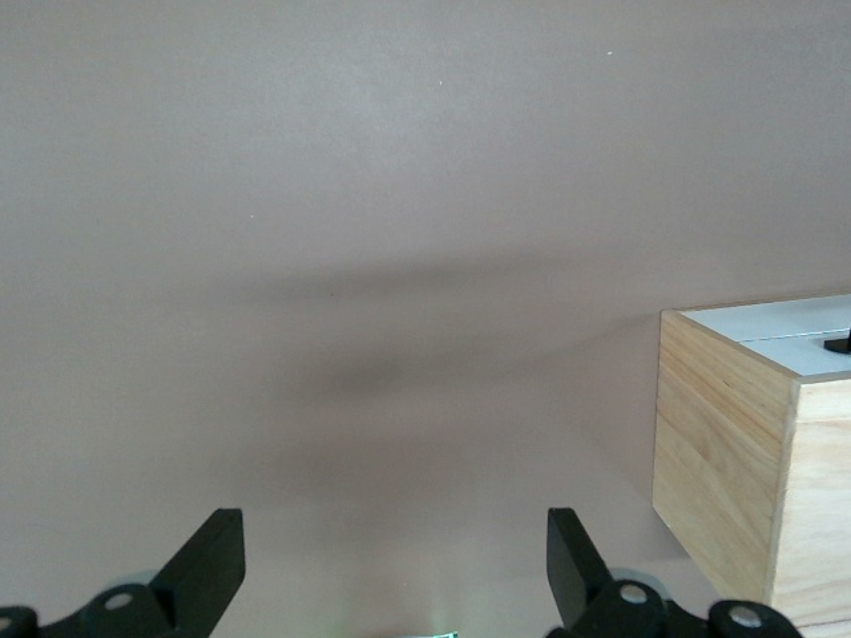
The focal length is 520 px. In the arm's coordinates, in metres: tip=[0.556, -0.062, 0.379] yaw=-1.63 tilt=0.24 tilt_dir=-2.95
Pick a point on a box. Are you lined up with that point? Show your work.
Box: pixel (751, 468)
Spot straight below the gripper: (396, 269)
Gap right in the picture ≈ 0.297 m
Gap up in the picture ≈ -0.148 m
Picture right, in the arm's axes = (cos(yaw), sin(yaw)) = (cos(-1.63), sin(-1.63)) = (-0.059, -0.998)
Picture up, in the arm's axes = (-sin(yaw), cos(yaw)) = (0.998, -0.059)
Move = gap right × picture right + gap up × picture up = 0.297 × (-0.059, -0.998) + (-0.148) × (0.998, -0.059) = (-0.165, -0.288) m
Target = tip + move = (0.556, -0.062) + (-0.165, -0.288) = (0.391, -0.350) m
Distance to move = √((-0.165)² + (-0.288)²) = 0.332 m
Lined up (within 0.02 m)? 0.332 ≥ 0.02, so no
